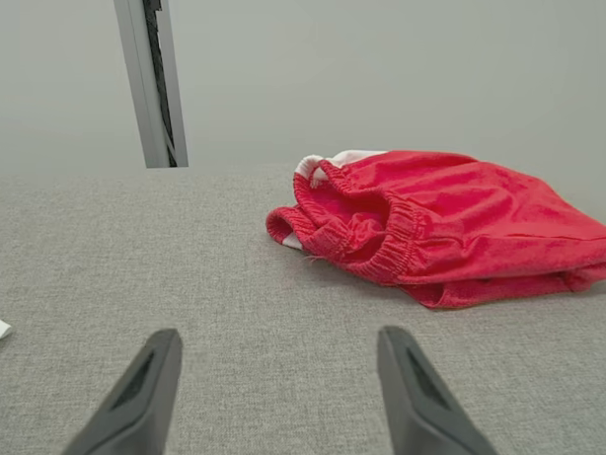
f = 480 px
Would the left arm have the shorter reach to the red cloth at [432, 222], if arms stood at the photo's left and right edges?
No.

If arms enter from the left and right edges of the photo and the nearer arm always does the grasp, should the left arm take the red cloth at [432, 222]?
No.

